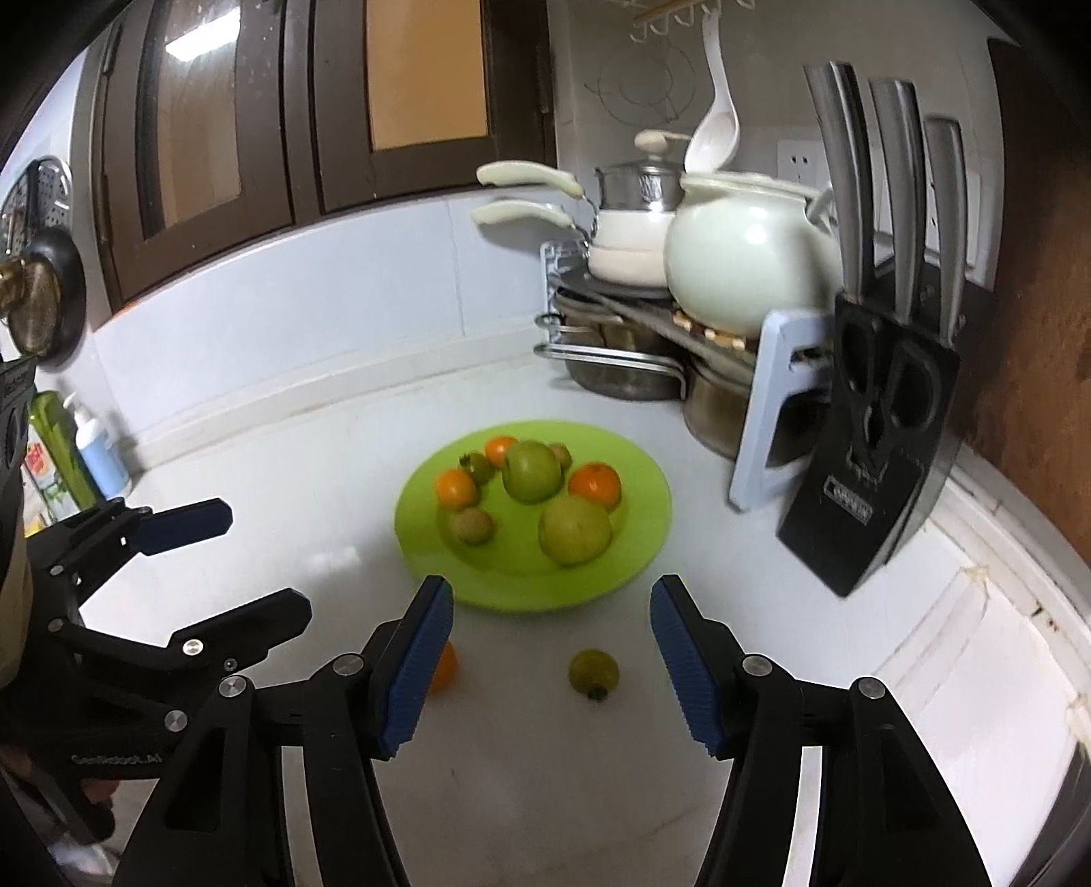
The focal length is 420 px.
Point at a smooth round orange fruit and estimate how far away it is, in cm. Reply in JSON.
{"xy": [596, 482], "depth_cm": 31.9}
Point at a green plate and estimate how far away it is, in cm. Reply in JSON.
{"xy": [505, 574], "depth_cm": 28.7}
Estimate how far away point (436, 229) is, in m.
0.48
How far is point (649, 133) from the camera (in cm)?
35.4
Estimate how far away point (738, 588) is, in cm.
27.1
